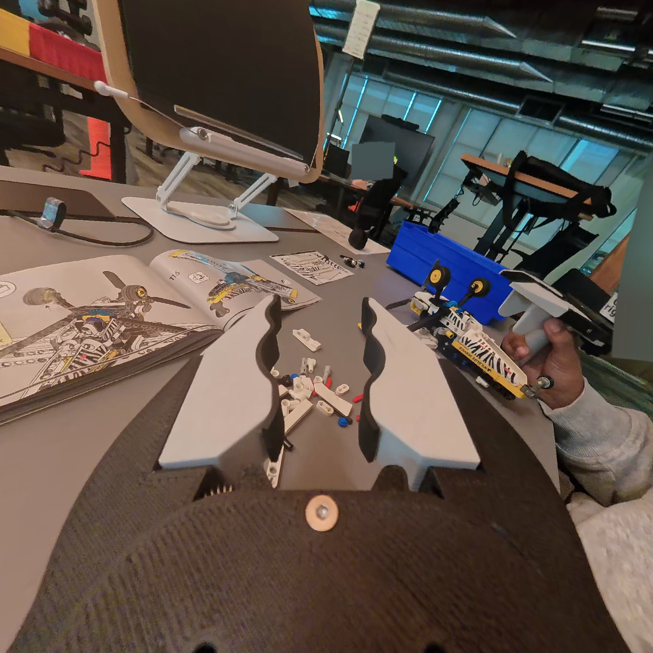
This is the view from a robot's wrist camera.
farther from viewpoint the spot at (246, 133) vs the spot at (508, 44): the spot at (508, 44)
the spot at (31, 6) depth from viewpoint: 1.294 m
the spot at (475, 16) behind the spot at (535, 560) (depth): 3.350 m
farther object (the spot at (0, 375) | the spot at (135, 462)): the spot at (0, 375)
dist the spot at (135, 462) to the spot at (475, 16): 5.452 m
